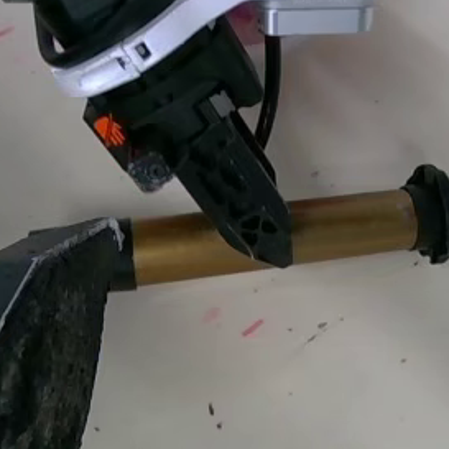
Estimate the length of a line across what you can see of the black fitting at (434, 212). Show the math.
True size ≈ 4.7 cm
Opposite edges: (425, 164), (444, 261)
Size in pixels = √((444 - 425)² + (261 - 164)²) = 99 px
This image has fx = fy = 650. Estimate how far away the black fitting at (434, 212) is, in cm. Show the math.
Distance = focal length × true size / size in pixels = 650 × 4.7 / 99 = 30.9 cm
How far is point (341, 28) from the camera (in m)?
0.223
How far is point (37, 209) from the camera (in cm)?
30.8
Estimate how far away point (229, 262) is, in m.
0.274
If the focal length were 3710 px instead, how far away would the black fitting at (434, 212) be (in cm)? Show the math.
Distance = focal length × true size / size in pixels = 3710 × 4.7 / 99 = 176.1 cm
